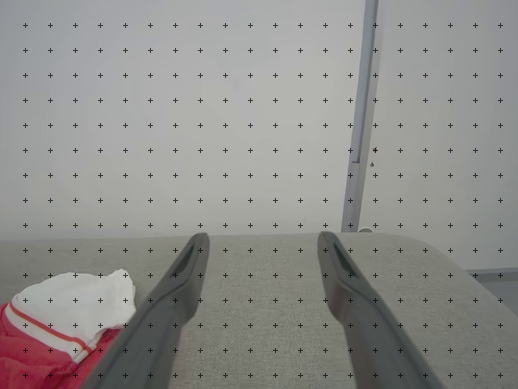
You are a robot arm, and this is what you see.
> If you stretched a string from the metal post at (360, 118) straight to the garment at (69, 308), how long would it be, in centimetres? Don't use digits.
sixty-six centimetres
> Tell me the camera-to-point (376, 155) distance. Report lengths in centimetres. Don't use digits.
seventy centimetres
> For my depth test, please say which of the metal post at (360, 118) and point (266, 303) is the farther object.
the metal post at (360, 118)
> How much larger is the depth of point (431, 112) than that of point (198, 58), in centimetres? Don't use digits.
eleven centimetres
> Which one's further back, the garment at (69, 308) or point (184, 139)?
point (184, 139)
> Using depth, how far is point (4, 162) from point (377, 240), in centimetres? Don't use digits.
eighty-two centimetres
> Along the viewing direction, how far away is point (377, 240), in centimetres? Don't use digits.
forty-eight centimetres
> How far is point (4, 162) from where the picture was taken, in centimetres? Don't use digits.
sixty centimetres
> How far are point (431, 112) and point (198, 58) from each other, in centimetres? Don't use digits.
fifty-seven centimetres
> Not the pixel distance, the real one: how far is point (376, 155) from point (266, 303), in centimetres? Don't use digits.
fifty-four centimetres
